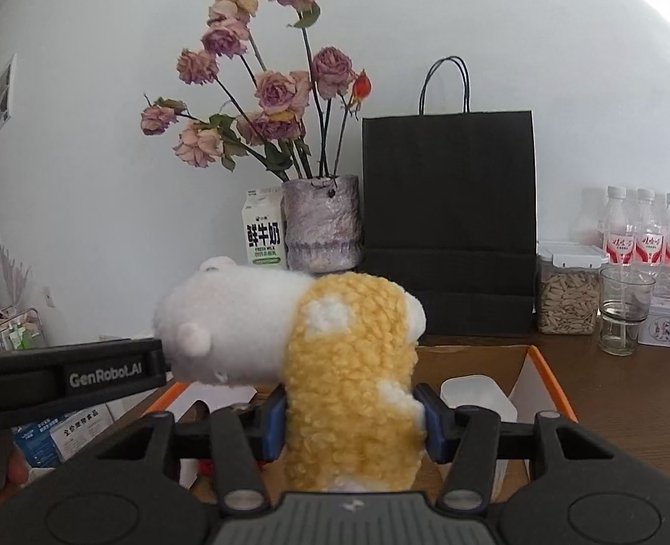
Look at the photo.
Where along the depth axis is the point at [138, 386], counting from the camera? around 4.8 in
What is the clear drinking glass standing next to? It is standing next to a clear container with a white lid, filled with small light-brown pieces.
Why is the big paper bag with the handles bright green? It isn't green; it's black.
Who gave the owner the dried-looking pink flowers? The photo can't show who gave them, so I can't tell.
